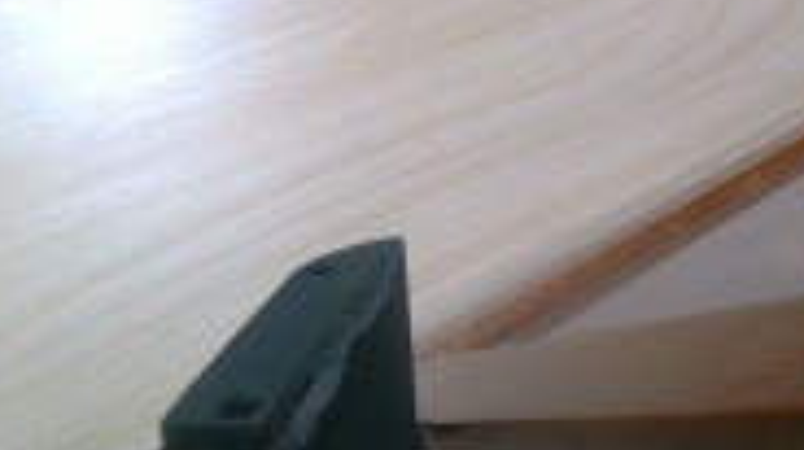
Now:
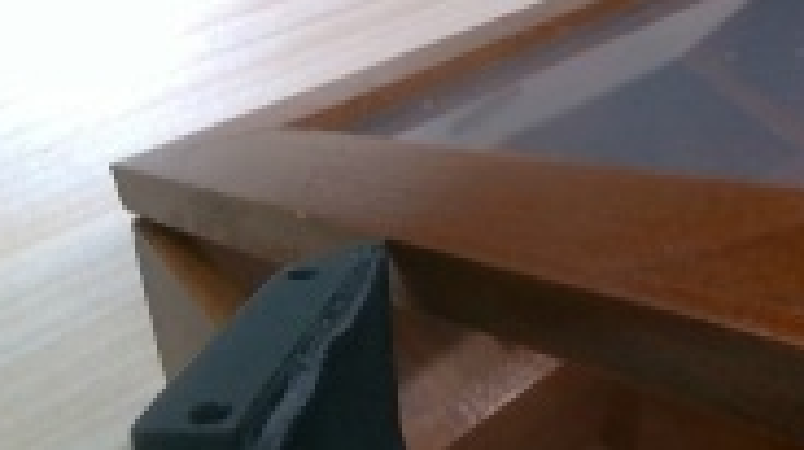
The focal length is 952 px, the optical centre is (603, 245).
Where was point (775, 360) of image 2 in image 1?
on the gripper
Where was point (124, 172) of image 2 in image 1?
hidden
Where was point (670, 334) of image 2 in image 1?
on the gripper
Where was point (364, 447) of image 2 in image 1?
on the gripper
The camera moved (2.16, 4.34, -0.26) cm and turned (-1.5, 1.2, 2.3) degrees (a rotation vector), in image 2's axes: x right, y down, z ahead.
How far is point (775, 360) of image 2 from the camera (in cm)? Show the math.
In image 1: it moves with the camera, so can't triangulate
Depth by eye ≈ 7.0 cm
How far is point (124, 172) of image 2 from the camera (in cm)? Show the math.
In image 1: hidden, so can't triangulate
Depth by eye ≈ 16.2 cm
